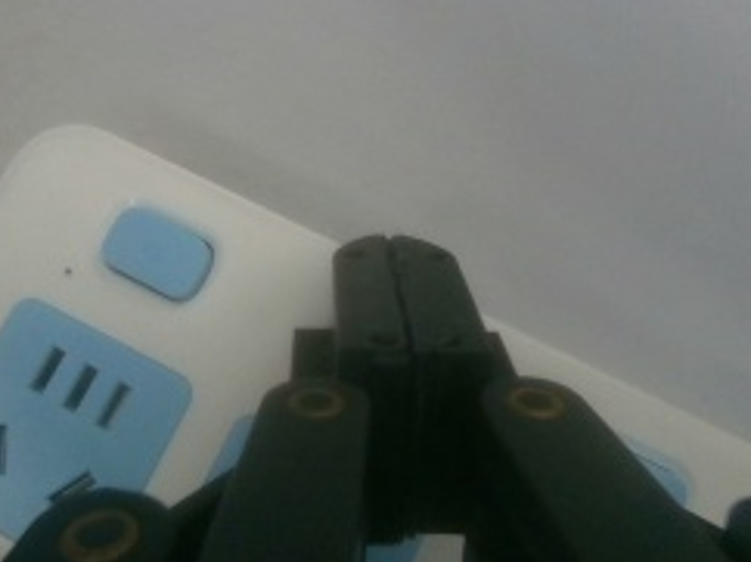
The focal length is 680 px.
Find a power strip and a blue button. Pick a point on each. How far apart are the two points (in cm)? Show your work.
Power strip: at (88, 361), depth ~ 11.0 cm
Blue button: at (153, 249), depth ~ 11.3 cm
Difference across the image ~ 2.1 cm
Depth difference = 11.3 - 11.0 = 0.3 cm
Distance = sqrt(difference across the image**2 + depth difference**2) = sqrt(2.1**2 + 0.3**2) = 2.1 cm
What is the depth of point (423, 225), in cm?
14.6
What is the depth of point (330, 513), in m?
0.055
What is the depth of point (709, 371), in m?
0.140
